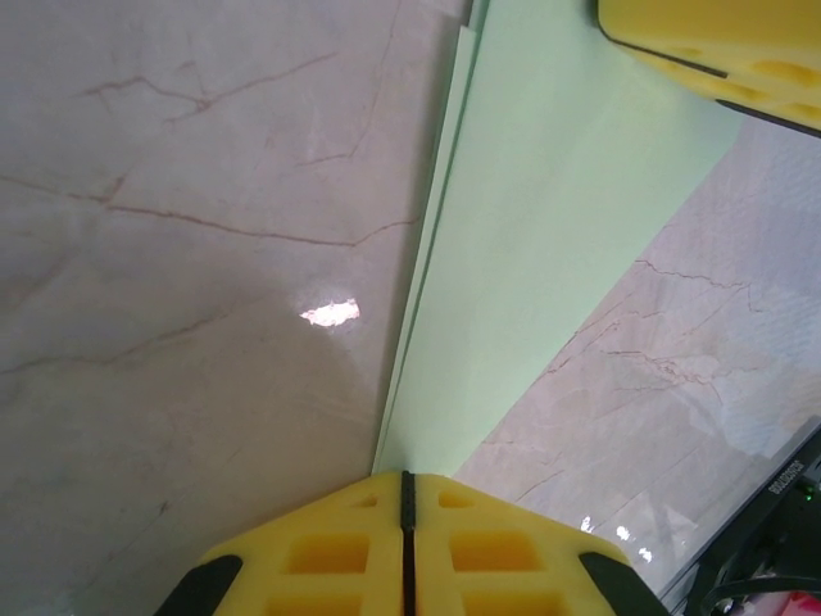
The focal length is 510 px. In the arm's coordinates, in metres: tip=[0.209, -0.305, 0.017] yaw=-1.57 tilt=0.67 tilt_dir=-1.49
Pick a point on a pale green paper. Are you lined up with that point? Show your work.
Pale green paper: at (583, 148)
Going straight down, the gripper lands at: (398, 491)
Offset right in the picture: about 0.041 m
Offset up in the picture: about 0.059 m
Picture right, in the arm's axes = (cos(yaw), sin(yaw)) = (cos(-1.57), sin(-1.57)) = (0.001, -1.000)
Picture up, in the arm's axes = (-sin(yaw), cos(yaw)) = (1.000, 0.001)
Move = offset right * picture right + offset up * picture up = 0.041 * (0.001, -1.000) + 0.059 * (1.000, 0.001) = (0.059, -0.041) m
Target = tip + move = (0.209, -0.305) + (0.059, -0.041) = (0.268, -0.346) m
Length of the move = sqrt(0.059^2 + (-0.041)^2) = 0.072 m
Lined up (within 0.02 m)? 0.072 >= 0.02, so no
